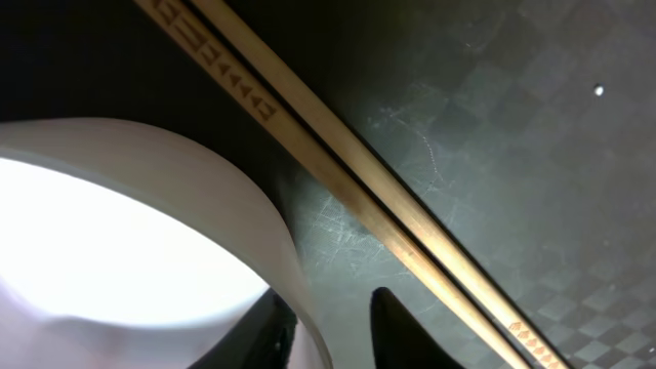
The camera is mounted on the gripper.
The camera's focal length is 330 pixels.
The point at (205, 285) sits 12.0 cm from the camera.
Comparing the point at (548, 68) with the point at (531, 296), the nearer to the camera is the point at (548, 68).
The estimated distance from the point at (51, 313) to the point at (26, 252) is 2.7 cm.
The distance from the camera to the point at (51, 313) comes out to 12.1 cm.
